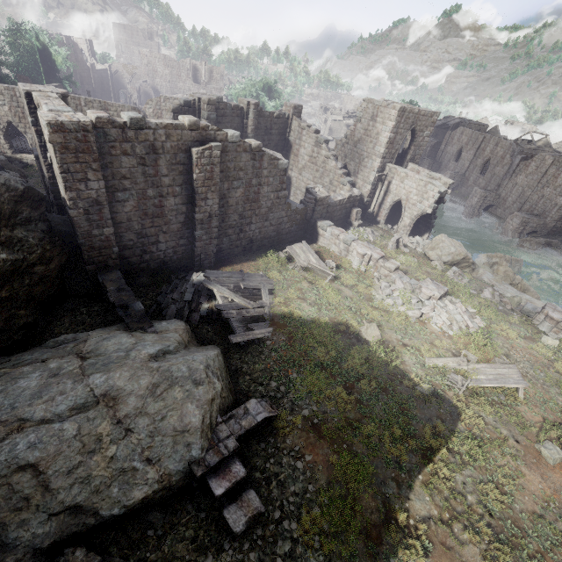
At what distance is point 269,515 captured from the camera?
721 centimetres

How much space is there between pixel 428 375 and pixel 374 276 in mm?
7734

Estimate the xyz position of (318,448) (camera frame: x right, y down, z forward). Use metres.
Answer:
(1.16, 5.22, 8.77)

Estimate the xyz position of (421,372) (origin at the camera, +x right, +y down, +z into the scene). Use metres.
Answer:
(5.93, 3.88, 11.89)

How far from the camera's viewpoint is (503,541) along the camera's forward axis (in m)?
7.39

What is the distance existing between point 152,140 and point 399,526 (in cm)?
1526

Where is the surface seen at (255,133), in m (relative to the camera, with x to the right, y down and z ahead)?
(-2.19, -12.87, 24.59)

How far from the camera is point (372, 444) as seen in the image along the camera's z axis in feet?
29.6

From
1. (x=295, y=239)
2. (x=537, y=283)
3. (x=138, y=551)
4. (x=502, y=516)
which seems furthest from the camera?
(x=537, y=283)

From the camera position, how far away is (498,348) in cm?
1353

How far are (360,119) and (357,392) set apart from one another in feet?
83.2

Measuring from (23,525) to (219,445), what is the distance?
4263 mm

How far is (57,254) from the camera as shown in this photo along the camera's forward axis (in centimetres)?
1155

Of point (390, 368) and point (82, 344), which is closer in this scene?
point (82, 344)

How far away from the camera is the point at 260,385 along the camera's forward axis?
10391 mm

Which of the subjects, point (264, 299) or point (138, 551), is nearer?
point (138, 551)

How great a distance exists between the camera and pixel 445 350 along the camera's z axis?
43.5 feet

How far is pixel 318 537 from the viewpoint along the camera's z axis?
694 centimetres

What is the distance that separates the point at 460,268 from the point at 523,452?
1579 centimetres

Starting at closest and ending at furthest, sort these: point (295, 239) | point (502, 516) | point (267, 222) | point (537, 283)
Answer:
point (502, 516) < point (267, 222) < point (295, 239) < point (537, 283)

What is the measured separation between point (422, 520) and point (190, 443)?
6558 mm

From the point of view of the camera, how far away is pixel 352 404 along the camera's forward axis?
1023 centimetres

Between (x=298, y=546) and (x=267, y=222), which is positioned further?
(x=267, y=222)
